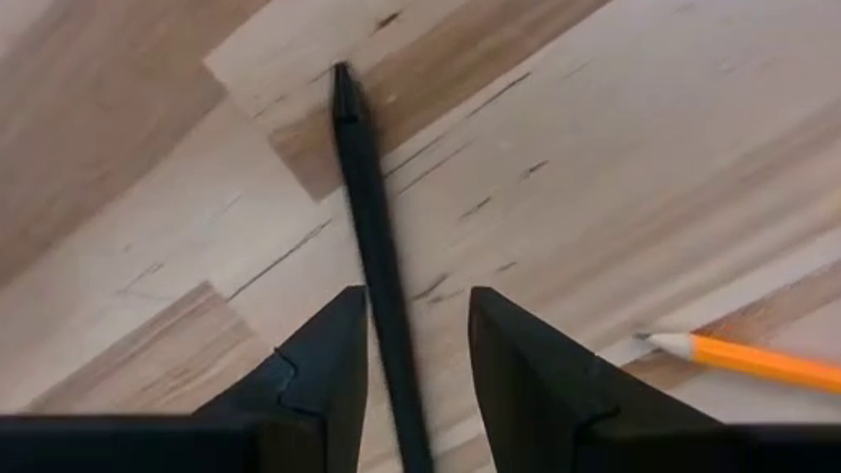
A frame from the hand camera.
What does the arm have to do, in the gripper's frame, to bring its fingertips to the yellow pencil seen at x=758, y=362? The TCP reaches the yellow pencil seen at x=758, y=362 after a tool-frame translation of 94 millimetres right, 29 millimetres down and 25 millimetres forward.
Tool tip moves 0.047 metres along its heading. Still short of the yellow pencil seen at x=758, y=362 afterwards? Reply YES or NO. NO
